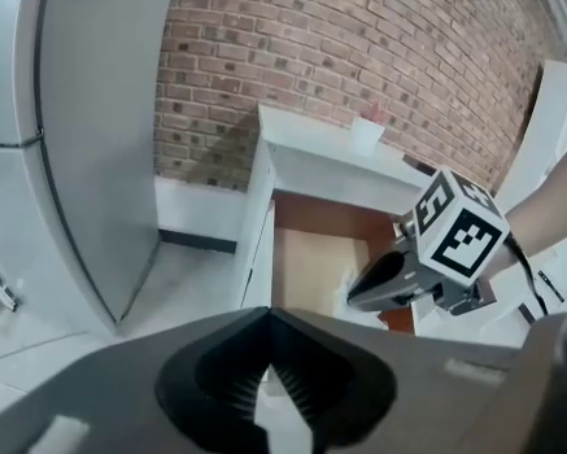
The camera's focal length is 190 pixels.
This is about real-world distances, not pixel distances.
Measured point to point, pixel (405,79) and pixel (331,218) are 78 centimeters apart.
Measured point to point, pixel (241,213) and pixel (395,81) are 91 centimeters apart.
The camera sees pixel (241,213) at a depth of 92 centimeters.
